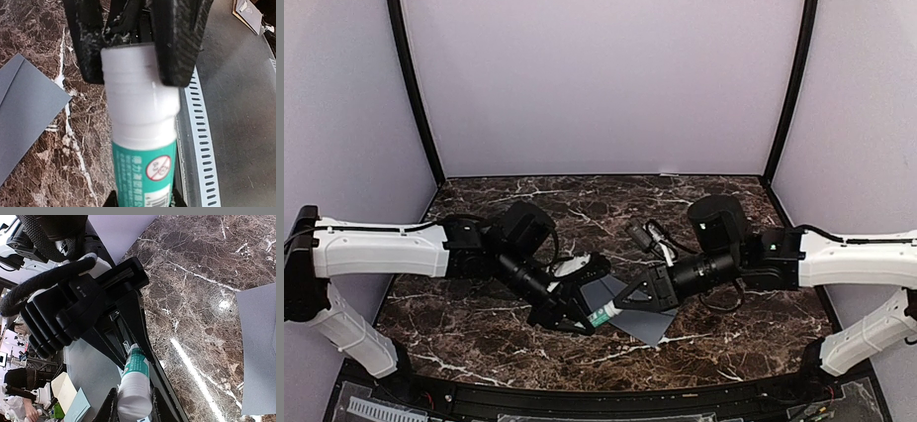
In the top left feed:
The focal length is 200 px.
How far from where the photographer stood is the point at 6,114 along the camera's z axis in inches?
8.35

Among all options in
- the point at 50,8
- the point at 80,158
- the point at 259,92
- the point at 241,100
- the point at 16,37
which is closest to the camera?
the point at 80,158

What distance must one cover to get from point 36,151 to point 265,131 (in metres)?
0.432

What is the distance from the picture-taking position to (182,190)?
0.260 metres

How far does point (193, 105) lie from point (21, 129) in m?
0.261

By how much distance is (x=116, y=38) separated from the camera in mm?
70

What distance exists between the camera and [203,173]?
28.1 centimetres

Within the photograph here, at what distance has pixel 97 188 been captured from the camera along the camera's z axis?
225 mm

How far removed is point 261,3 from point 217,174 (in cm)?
350.4

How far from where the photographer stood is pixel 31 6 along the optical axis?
0.288 metres

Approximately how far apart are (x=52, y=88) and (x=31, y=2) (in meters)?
0.183

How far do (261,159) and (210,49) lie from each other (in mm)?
259

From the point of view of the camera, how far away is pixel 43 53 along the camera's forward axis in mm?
265

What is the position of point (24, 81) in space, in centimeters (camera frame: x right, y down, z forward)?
(-15.3, -2.8, 23.6)

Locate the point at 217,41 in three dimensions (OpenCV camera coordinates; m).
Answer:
(0.187, -0.143, 0.427)

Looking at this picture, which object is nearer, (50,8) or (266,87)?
(50,8)

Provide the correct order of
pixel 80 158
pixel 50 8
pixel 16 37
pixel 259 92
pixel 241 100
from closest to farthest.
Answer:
pixel 80 158
pixel 16 37
pixel 50 8
pixel 241 100
pixel 259 92

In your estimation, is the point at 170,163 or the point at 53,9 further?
the point at 53,9

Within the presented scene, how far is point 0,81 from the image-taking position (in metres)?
0.222

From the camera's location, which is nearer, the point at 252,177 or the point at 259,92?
the point at 252,177

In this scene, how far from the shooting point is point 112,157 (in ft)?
0.806

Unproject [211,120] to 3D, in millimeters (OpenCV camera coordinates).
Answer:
(126, 30, 325)

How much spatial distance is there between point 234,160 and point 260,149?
0.090 meters
